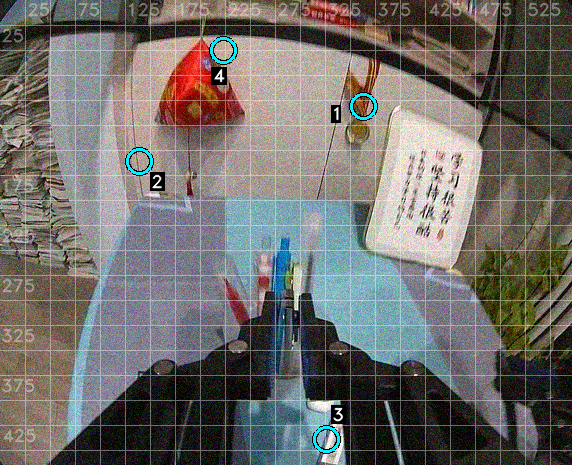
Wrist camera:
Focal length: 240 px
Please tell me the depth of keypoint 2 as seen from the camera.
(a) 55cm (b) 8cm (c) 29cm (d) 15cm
a
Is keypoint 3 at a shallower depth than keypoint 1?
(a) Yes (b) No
a
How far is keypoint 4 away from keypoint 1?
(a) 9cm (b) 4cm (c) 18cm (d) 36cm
d
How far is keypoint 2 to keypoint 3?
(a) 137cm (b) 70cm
b
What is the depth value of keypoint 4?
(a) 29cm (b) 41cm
b
